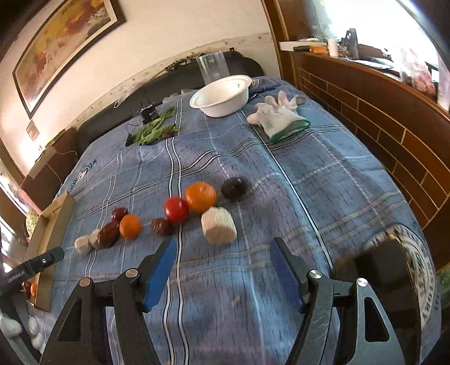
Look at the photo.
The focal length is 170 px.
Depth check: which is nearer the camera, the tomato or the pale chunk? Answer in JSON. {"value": "pale chunk"}
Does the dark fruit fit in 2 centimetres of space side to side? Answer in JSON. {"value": false}
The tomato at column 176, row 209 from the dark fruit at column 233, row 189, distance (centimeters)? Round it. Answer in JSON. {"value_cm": 7}
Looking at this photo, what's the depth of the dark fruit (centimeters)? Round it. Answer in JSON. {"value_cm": 19}
